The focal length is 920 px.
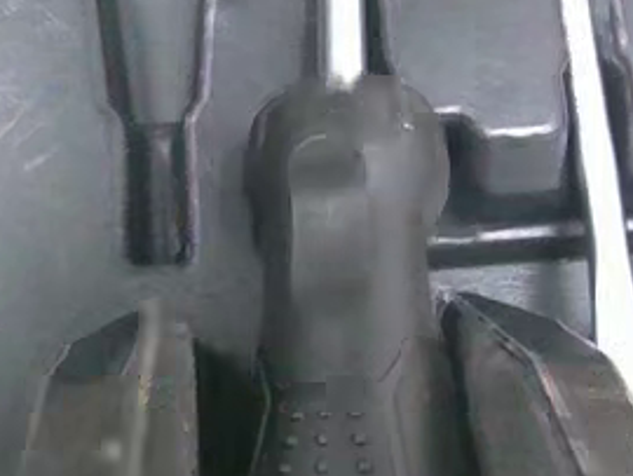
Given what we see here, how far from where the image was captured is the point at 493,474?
7.7 cm

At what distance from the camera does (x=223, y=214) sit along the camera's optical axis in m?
0.107

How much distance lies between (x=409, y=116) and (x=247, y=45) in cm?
3.0

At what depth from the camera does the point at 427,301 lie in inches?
3.40

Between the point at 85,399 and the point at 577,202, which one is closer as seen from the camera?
the point at 85,399

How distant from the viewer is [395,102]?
90 mm

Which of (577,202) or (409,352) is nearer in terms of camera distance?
(409,352)

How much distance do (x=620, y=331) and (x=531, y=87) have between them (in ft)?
0.098

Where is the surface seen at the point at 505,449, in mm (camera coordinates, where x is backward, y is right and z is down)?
(-75, 15, 17)

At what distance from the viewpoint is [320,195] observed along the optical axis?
0.084 metres

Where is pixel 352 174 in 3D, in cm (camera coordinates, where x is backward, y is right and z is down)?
(-8.5, 0.3, -0.6)

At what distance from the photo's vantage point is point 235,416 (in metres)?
0.092

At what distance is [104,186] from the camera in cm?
10.7

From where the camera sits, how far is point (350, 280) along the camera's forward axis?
83 millimetres

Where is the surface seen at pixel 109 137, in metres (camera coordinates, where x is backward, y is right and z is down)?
(-0.108, -0.025, -0.012)

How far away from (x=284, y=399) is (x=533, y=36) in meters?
0.056

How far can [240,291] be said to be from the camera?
4.13 inches

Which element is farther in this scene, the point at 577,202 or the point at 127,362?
the point at 577,202

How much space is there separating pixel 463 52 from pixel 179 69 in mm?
35

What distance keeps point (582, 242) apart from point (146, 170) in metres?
0.054
